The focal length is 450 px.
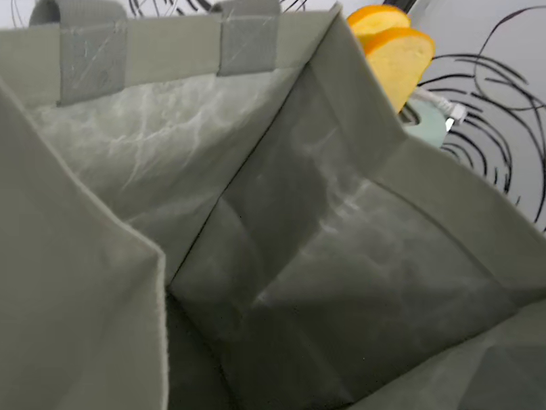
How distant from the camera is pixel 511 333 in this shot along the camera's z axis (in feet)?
0.789

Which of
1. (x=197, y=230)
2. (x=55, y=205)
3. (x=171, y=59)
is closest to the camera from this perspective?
(x=55, y=205)

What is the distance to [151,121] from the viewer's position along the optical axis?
24.2cm

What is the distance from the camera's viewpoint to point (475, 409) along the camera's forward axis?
202 millimetres

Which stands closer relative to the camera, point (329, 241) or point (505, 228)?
point (505, 228)

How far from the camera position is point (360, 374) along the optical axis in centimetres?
32.5

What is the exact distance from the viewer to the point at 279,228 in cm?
33.7

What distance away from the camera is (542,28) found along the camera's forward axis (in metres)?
0.736

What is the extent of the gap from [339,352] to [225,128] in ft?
0.533

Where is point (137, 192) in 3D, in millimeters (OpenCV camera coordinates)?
(-85, -8, 281)

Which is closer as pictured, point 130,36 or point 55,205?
point 55,205

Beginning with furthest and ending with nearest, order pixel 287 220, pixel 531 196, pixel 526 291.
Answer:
pixel 531 196 → pixel 287 220 → pixel 526 291

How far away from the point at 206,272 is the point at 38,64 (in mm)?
269

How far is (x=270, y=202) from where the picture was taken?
345mm

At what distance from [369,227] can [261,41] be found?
0.117m

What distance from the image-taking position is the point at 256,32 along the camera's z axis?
0.274 meters

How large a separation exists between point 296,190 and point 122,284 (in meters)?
0.197

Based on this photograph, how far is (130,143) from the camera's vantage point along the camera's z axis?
9.22 inches

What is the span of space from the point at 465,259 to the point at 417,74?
33.1 centimetres

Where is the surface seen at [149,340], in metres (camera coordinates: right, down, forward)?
(-0.035, 0.037, 0.126)

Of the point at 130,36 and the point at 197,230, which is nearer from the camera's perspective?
the point at 130,36

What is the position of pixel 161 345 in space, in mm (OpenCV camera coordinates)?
(-30, 36, 121)

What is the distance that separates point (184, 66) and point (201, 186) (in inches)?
4.75
